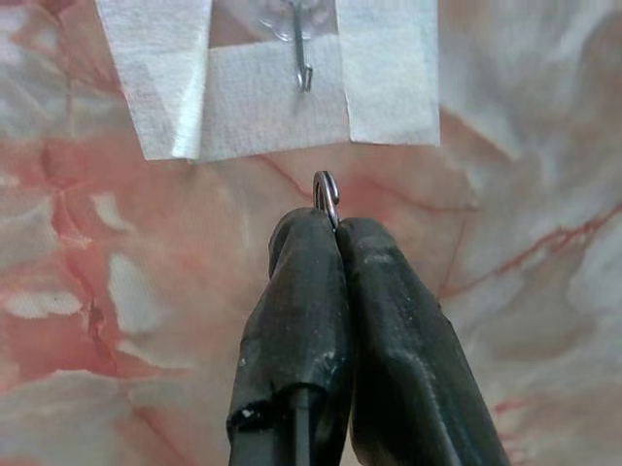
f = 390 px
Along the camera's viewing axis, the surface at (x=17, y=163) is 12.6 cm out.
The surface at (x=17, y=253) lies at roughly 13.6 cm from the camera.
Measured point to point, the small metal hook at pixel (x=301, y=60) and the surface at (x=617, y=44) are 12.3 cm apart.
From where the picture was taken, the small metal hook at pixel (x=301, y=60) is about 13.2 cm away.
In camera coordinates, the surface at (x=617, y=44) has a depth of 15.0 cm.
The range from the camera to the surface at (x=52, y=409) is 16.0 cm.
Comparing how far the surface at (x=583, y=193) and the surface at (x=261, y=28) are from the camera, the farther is the surface at (x=583, y=193).
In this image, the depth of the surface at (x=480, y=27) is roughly 13.8 cm.
